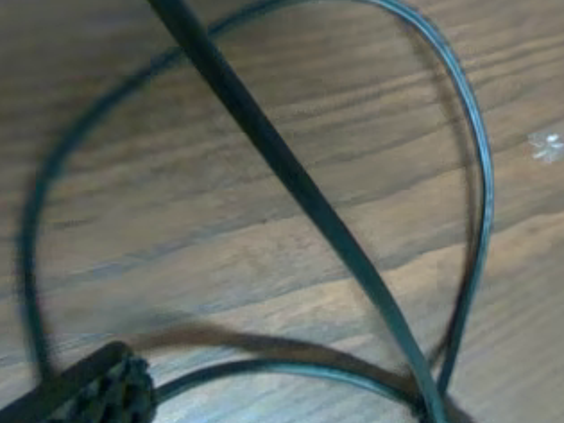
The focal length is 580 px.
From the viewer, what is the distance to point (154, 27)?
7.82 inches

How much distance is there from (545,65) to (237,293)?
16.5 cm

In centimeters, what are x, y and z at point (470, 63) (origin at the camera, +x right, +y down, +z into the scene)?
(7.8, -6.1, 23.0)

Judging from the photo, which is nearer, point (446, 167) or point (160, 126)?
point (160, 126)

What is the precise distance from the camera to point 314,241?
207 millimetres

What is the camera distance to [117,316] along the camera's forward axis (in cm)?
18.9

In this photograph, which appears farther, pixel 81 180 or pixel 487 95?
pixel 487 95

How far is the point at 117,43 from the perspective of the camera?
7.69 inches

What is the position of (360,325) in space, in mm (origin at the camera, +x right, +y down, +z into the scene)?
(29, 40, 209)

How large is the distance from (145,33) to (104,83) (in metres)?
0.022

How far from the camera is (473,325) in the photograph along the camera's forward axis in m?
0.221

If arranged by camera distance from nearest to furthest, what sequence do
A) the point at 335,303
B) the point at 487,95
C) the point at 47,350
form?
the point at 47,350, the point at 335,303, the point at 487,95

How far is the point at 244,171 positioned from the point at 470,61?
0.348 ft

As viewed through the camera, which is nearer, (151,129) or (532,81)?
(151,129)

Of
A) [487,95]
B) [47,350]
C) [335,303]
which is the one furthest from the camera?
[487,95]

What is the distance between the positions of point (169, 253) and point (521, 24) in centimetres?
17.6

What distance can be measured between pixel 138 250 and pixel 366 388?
9.0 centimetres

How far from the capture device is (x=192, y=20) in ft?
0.662

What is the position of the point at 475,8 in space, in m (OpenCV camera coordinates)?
(0.082, -0.087, 0.234)

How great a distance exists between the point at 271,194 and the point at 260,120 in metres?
0.026

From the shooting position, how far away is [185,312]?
0.639 feet

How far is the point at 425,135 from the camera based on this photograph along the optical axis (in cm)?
22.2

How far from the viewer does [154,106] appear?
197 mm
